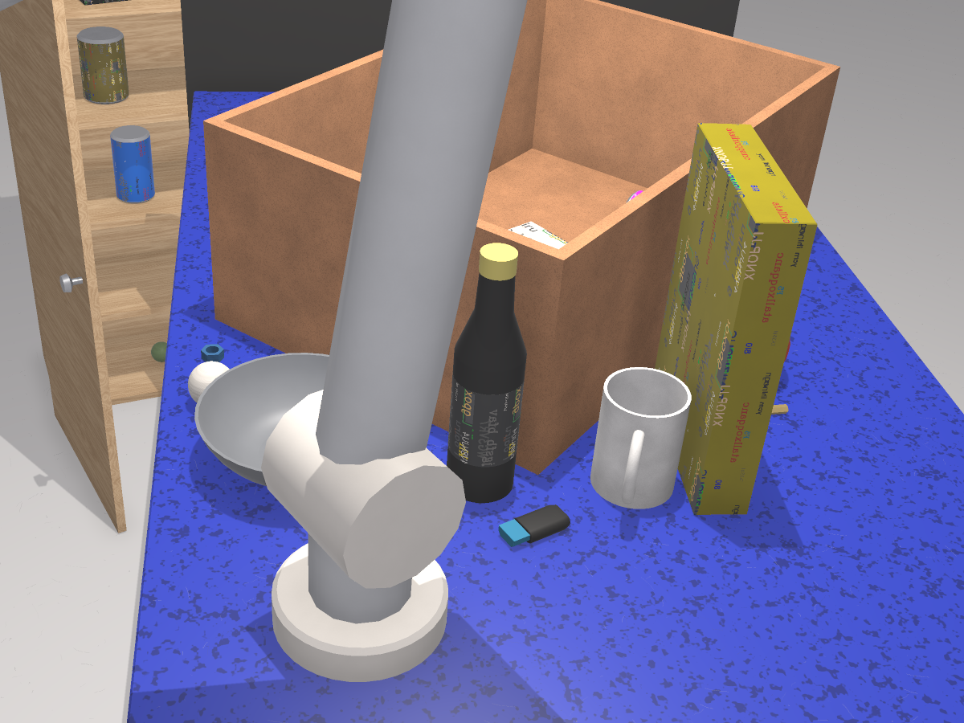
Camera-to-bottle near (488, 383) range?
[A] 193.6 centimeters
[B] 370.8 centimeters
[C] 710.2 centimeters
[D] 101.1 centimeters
D
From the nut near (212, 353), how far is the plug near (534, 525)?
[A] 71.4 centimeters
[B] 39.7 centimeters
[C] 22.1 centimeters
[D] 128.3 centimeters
B
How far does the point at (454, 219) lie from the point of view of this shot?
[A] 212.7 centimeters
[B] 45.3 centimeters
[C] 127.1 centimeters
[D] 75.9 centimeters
D
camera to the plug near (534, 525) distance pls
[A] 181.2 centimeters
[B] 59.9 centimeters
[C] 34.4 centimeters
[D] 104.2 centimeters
D
